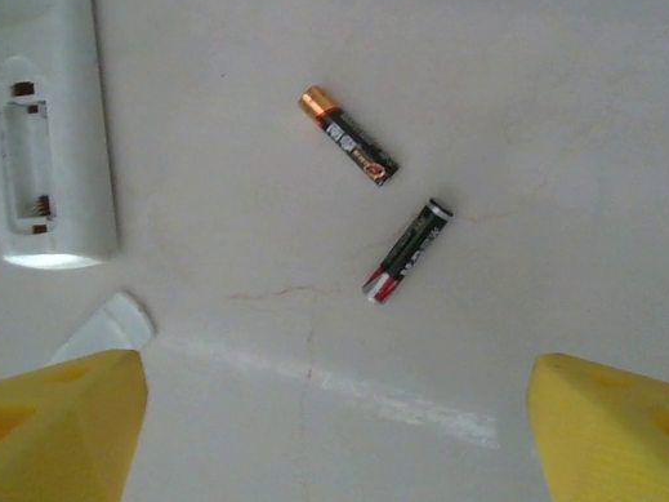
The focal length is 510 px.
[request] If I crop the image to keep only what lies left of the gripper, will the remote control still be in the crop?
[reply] yes
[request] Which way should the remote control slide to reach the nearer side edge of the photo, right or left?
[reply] left
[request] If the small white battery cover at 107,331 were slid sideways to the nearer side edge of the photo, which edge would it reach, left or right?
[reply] left
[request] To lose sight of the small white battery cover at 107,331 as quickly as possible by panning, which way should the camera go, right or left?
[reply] right
